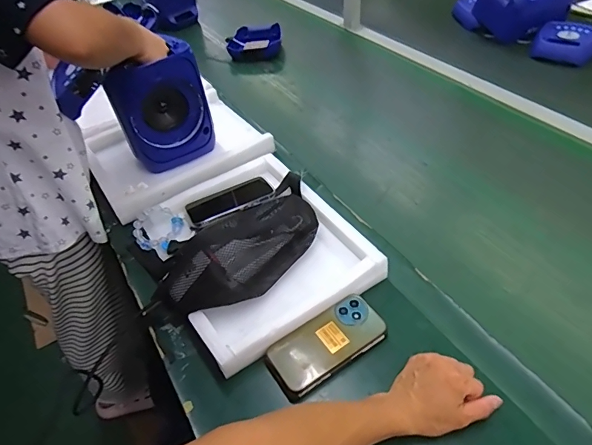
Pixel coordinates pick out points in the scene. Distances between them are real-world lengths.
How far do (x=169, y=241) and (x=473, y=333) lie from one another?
49.8 cm

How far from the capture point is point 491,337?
57.5 centimetres

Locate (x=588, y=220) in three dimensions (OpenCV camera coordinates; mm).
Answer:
(583, -3, 837)

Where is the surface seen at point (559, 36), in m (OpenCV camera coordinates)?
(0.720, -0.508, 1.145)

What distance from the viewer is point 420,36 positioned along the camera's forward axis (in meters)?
1.831

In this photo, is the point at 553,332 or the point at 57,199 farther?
the point at 57,199

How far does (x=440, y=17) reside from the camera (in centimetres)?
176.7

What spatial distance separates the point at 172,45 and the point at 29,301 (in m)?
1.281

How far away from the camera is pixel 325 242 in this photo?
0.672m

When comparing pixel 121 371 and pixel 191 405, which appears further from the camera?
pixel 121 371

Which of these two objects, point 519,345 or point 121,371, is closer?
point 519,345

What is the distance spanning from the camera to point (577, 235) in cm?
85.0

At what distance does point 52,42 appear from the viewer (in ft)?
1.752

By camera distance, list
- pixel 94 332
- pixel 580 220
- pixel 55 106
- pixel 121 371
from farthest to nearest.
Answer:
pixel 121 371, pixel 94 332, pixel 580 220, pixel 55 106

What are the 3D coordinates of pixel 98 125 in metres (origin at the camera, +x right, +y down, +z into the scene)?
(-0.448, -0.221, 0.952)

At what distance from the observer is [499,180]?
0.947m

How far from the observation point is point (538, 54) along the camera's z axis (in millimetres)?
1142

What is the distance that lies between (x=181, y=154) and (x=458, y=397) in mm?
661

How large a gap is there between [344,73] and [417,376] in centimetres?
110.8

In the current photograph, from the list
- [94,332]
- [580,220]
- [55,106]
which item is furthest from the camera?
[94,332]

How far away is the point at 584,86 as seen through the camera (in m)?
1.159

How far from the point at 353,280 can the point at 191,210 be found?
0.344 metres

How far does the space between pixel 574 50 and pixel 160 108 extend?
3.548ft
